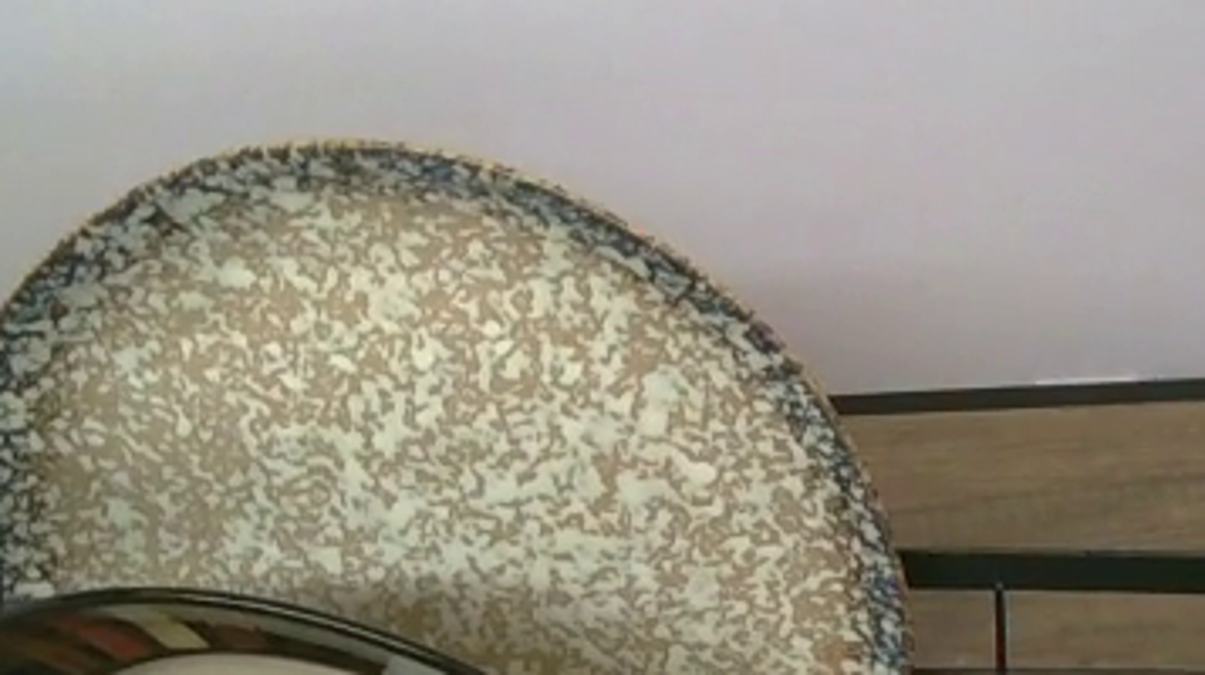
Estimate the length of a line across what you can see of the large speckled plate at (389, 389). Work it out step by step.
Physical size ≈ 24.7 cm
Opposite edges: (23, 289), (905, 671)
Apparent size = √((905 − 23)² + (671 − 289)²) = 961 px
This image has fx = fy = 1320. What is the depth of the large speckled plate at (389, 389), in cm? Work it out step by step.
Distance from the camera = focal length × physical size / apparent size = 1320 × 24.7 / 961 = 33.9 cm
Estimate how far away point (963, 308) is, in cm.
63.5
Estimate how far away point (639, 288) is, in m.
0.32
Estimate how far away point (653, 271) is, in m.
0.31
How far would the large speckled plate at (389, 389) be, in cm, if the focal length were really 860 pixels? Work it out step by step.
Distance from the camera = focal length × physical size / apparent size = 860 × 24.7 / 961 = 22.1 cm
